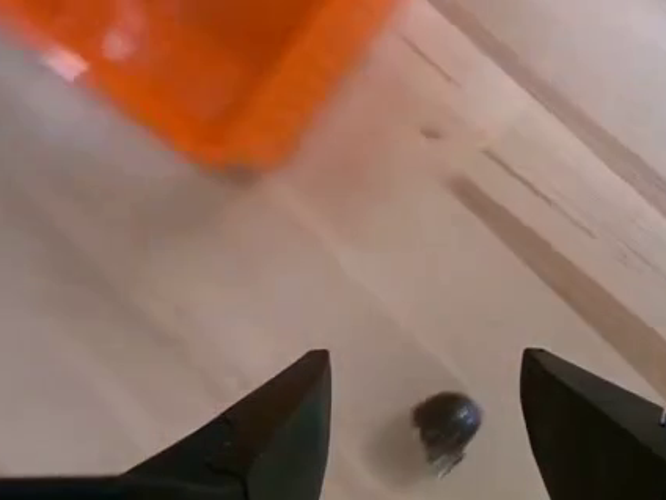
<question>Would the small dark trinket make it through a 0.05 meters-wide passage? Reply YES or NO.</question>
<answer>YES</answer>
<question>What's the depth to the small dark trinket? Report lengths in meters. A rough figure will do. Just the number.</question>
<answer>0.16</answer>
